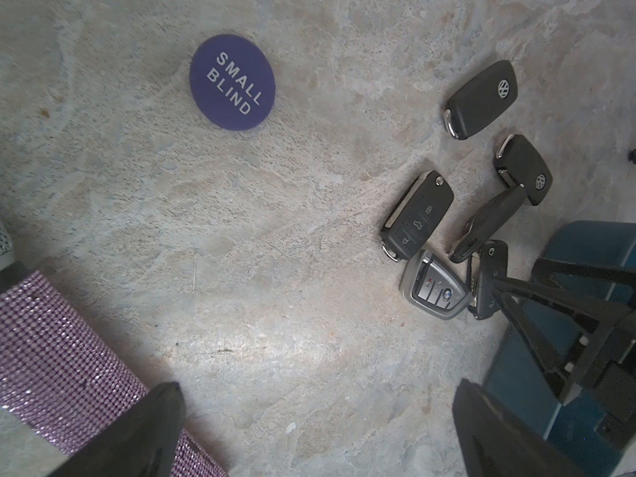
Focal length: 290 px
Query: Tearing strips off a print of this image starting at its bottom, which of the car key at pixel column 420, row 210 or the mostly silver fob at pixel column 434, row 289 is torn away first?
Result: The mostly silver fob.
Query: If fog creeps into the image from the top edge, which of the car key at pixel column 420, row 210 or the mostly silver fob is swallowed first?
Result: The car key.
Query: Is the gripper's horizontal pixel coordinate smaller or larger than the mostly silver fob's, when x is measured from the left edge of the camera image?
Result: Smaller.
